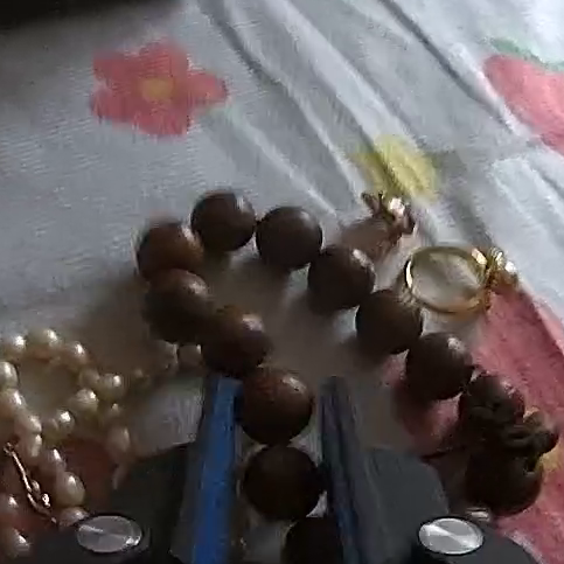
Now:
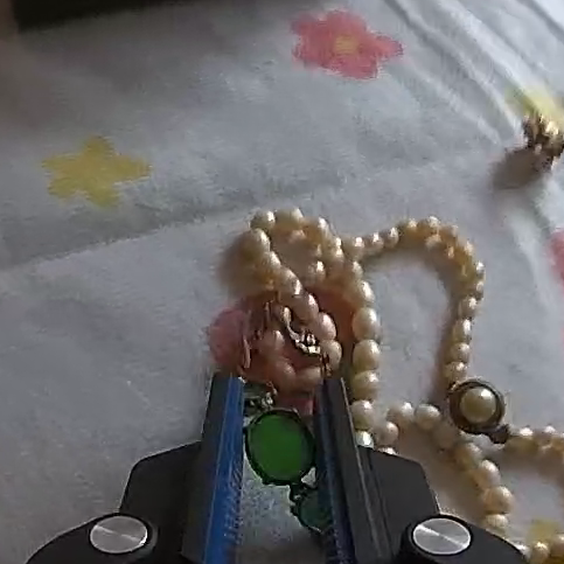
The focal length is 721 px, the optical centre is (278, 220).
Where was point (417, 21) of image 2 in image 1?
[253, 52]
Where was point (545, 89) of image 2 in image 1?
[405, 137]
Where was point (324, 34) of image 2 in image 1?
[132, 75]
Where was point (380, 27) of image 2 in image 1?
[205, 62]
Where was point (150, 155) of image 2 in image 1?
out of view
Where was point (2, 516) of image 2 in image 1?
out of view
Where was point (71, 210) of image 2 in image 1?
out of view
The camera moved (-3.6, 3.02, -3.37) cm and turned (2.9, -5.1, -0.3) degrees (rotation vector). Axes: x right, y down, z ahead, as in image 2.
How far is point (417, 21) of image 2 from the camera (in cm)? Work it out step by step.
Match in image 1: (253, 52)
Lens distortion: too large to triangulate
Depth ≈ 23.3 cm
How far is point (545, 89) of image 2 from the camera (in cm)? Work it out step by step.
Match in image 1: (405, 137)
Lens distortion: too large to triangulate
Depth ≈ 22.0 cm
